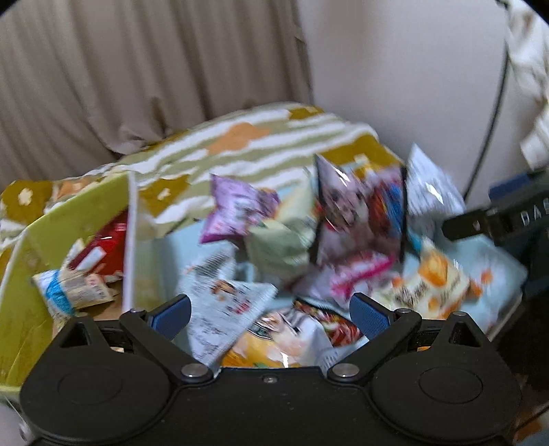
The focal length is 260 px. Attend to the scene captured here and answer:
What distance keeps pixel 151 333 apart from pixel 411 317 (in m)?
0.098

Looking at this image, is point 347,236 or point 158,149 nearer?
point 347,236

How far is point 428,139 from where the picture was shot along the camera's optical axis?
0.795 m

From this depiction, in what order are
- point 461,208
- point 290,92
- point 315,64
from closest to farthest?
point 461,208, point 315,64, point 290,92

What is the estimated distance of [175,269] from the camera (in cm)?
35.9

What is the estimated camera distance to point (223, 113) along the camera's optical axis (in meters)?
1.380

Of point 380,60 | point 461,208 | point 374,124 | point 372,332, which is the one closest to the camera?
point 372,332

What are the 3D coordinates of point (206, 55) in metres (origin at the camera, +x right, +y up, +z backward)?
(-0.350, 1.002, -1.103)

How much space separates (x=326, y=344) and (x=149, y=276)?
203 mm

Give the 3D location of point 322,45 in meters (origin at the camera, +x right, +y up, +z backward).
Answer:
(0.277, 1.023, -1.043)

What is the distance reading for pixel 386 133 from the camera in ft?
3.288

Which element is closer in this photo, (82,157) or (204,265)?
(204,265)

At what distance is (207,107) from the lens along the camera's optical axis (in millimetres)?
1338

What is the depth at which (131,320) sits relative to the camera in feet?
0.278

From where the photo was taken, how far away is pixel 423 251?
0.270 metres

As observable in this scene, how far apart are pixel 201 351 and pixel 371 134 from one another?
92.1cm

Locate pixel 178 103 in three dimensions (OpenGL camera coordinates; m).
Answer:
(-0.494, 0.736, -1.183)

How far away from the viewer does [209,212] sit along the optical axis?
0.740m

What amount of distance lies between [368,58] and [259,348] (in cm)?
116.5

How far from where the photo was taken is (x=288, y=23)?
106.1cm

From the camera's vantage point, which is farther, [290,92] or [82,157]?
[290,92]

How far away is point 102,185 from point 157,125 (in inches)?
41.74

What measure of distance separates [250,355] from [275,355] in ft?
0.091
